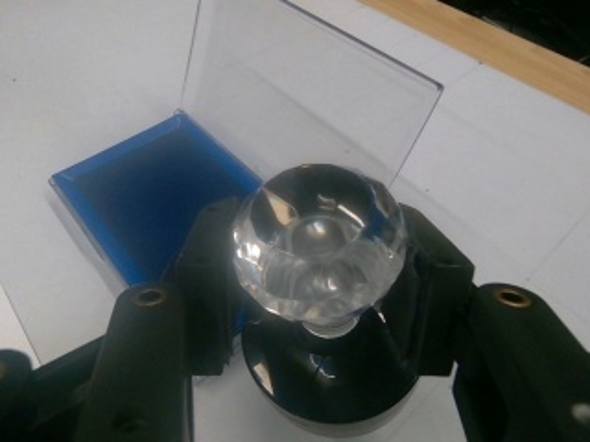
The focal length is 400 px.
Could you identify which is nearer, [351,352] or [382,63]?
[351,352]

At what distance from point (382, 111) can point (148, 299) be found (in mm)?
126

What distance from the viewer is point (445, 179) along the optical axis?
0.794 ft

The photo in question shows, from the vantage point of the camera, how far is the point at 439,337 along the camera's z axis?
80 millimetres

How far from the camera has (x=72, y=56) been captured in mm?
300

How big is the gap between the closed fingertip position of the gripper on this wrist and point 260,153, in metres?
0.139

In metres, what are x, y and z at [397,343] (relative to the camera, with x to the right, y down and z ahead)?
(0.022, 0.027, 0.088)

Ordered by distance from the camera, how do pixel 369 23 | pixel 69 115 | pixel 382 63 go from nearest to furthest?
pixel 382 63
pixel 69 115
pixel 369 23

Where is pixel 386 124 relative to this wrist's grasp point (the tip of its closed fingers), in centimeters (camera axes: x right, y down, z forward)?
(3.4, -4.6, 5.2)

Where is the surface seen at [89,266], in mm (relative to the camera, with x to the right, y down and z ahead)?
(-102, 22, 194)

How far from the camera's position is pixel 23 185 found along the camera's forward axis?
0.728 feet

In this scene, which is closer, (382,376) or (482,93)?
(382,376)

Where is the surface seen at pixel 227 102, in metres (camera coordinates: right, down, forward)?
(-0.039, -0.069, 0.232)

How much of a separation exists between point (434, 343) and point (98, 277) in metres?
0.165

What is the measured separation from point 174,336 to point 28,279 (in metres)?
0.169

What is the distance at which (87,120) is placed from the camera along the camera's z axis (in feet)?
0.843

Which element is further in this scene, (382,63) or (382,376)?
(382,63)

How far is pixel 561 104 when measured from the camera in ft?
0.958

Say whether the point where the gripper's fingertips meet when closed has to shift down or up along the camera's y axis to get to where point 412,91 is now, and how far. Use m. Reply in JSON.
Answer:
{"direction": "up", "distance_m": 0.055}

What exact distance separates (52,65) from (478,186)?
1.020ft

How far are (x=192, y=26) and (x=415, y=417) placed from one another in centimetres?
32.7

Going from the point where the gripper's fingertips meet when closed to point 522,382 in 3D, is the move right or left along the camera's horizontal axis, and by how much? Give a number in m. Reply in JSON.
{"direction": "right", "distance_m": 0.027}

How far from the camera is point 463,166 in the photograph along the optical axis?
249mm

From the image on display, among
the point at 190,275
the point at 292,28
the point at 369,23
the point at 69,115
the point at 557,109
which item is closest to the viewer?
the point at 190,275

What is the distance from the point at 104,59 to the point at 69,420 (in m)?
0.307

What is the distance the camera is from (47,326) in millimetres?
174

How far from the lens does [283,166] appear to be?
0.235 meters
